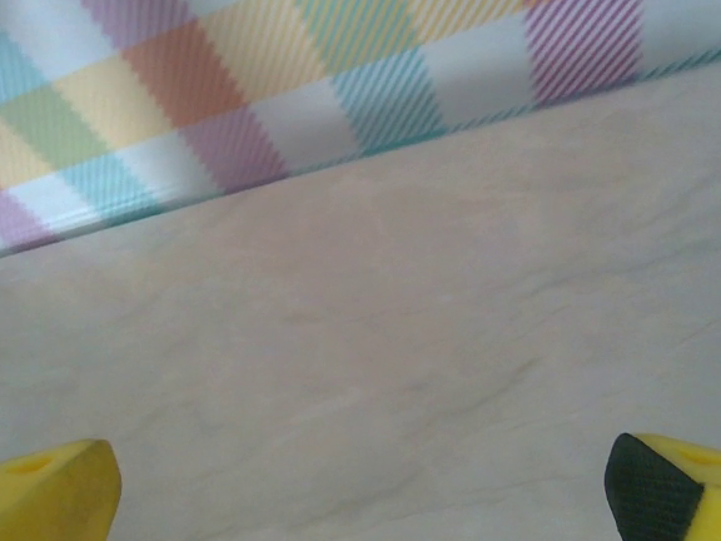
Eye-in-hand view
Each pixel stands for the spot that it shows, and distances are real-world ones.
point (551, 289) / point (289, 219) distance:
25.4 cm.
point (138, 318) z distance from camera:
46.7 cm.
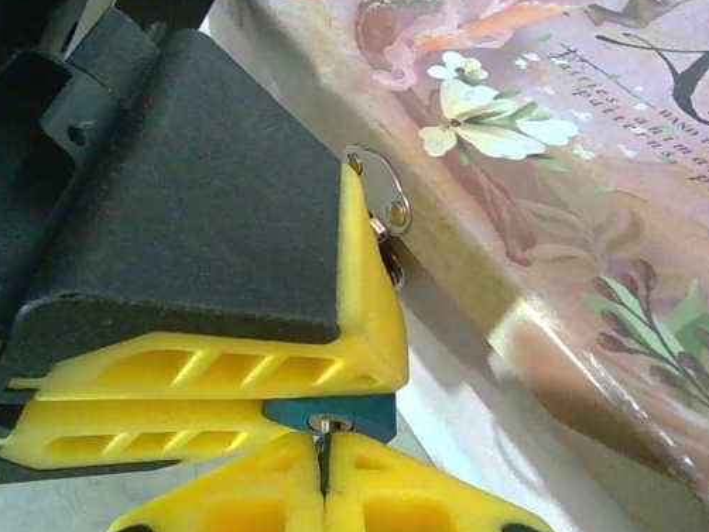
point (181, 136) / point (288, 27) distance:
7.1 cm.
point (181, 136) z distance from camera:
7.0 cm.
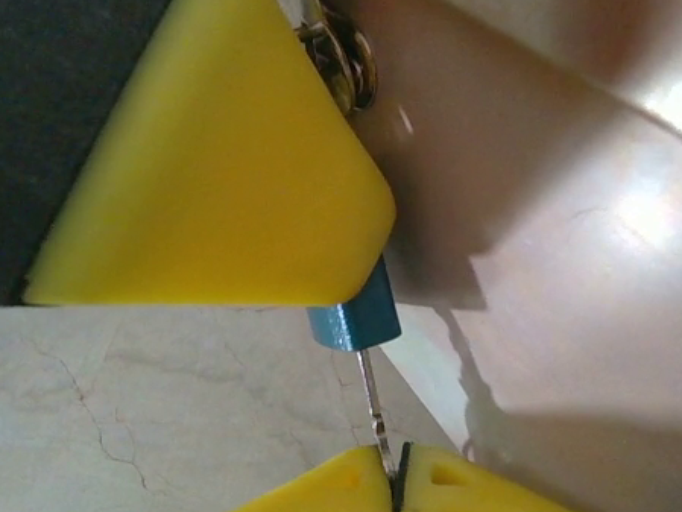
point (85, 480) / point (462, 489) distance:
18.2 cm.
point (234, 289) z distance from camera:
6.5 cm.
